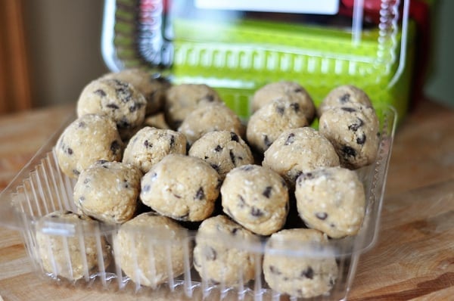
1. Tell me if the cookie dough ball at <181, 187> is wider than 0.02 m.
yes
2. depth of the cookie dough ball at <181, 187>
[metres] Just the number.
0.440
